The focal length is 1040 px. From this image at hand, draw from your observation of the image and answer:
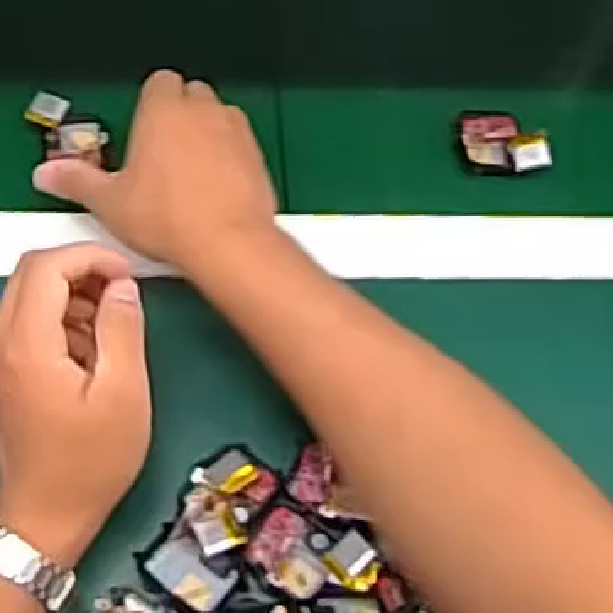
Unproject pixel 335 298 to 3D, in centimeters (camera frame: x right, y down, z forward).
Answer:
(1.2, -0.4, 46.2)

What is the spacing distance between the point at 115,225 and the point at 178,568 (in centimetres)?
16.7

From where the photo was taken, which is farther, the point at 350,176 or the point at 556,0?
the point at 556,0

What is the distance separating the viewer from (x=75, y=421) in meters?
0.428

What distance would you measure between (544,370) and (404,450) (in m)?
0.200

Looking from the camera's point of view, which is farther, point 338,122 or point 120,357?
point 338,122

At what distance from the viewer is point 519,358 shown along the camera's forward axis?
1.958 ft

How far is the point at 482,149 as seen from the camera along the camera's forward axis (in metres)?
0.616

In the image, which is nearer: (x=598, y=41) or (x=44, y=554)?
(x=44, y=554)

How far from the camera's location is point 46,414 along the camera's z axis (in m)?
0.424

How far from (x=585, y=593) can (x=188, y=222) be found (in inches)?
9.33

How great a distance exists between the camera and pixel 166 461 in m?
0.519

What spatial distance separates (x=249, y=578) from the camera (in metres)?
0.481

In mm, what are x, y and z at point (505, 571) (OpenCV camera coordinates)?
(72, 97, 393)

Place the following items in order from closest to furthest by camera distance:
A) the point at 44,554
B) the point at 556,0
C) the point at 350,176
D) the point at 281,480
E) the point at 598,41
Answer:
the point at 44,554 → the point at 281,480 → the point at 350,176 → the point at 556,0 → the point at 598,41

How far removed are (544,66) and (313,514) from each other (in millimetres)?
618

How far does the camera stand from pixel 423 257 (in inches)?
24.18

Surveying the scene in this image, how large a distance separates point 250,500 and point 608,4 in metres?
0.701

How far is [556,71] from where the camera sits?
1.000 meters

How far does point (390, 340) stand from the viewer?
441 millimetres

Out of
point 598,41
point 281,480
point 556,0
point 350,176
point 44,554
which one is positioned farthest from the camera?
point 598,41

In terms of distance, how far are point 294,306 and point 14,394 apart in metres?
0.125

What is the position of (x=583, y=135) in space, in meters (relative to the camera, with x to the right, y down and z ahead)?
(0.157, -0.098, 0.610)
